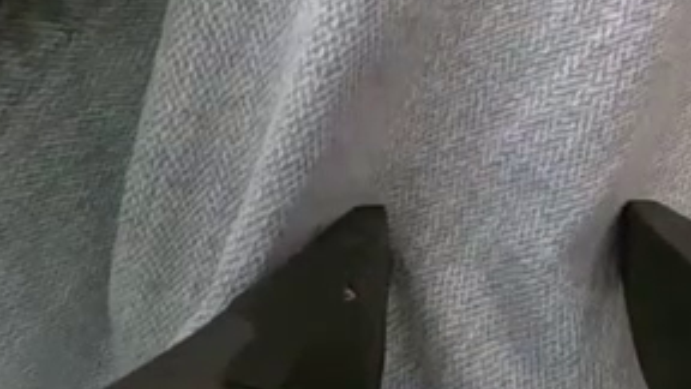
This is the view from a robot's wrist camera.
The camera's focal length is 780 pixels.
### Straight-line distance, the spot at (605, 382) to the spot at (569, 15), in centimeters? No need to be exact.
Around 5 cm, point to point.

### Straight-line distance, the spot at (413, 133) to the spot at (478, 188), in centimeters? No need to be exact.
Around 1 cm, point to point.

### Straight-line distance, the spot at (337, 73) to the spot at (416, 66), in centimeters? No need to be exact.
Around 1 cm, point to point.

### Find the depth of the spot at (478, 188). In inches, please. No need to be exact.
It's roughly 4 in from the lens.

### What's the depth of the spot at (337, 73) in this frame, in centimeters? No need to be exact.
Looks like 9 cm.

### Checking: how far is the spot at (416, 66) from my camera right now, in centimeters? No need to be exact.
10 cm or so.

